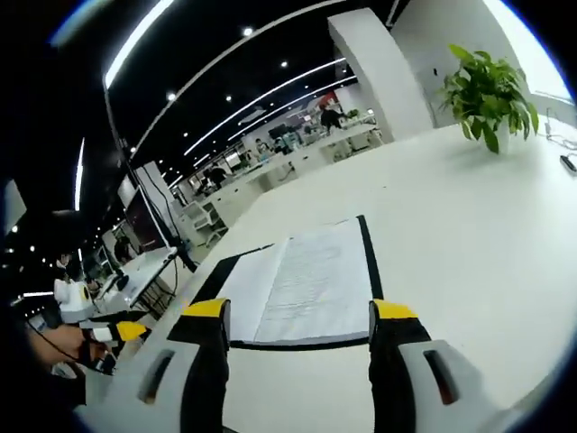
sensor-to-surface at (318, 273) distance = 33.5 cm
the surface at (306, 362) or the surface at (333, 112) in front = the surface at (306, 362)
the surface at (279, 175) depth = 402.8 cm
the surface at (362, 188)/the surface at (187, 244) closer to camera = the surface at (362, 188)
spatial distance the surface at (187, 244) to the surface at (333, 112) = 438.3 cm
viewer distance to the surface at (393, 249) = 30.6 cm
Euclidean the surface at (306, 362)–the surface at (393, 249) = 23.5 cm
